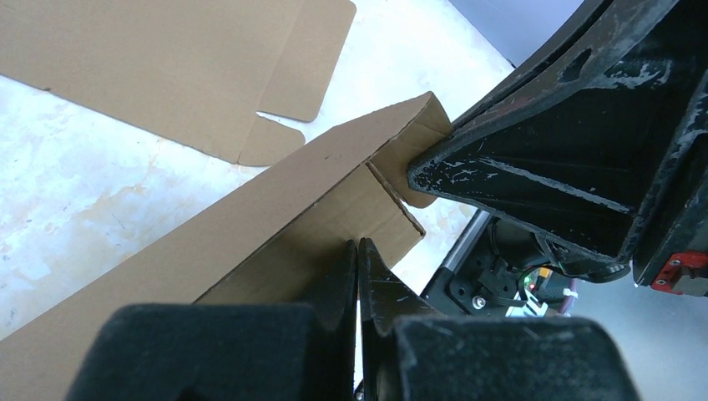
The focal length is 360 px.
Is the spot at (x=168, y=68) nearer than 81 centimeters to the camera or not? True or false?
True.
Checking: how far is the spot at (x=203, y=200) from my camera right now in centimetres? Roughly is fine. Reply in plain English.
From the lens, the spot at (x=203, y=200) is about 31 centimeters away.
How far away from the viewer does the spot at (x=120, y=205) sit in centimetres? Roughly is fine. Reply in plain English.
The spot at (x=120, y=205) appears at a camera distance of 29 centimeters.
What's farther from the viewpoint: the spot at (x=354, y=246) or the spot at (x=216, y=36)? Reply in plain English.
In terms of distance to the camera, between the spot at (x=354, y=246) and the spot at (x=216, y=36) the larger belongs to the spot at (x=216, y=36).
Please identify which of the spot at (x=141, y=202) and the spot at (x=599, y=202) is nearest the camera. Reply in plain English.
The spot at (x=141, y=202) and the spot at (x=599, y=202) differ in depth, and the closer of them is the spot at (x=599, y=202).
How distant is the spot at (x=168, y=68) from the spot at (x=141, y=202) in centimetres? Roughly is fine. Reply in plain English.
Straight-line distance, the spot at (x=141, y=202) to the spot at (x=168, y=68): 13 centimeters.
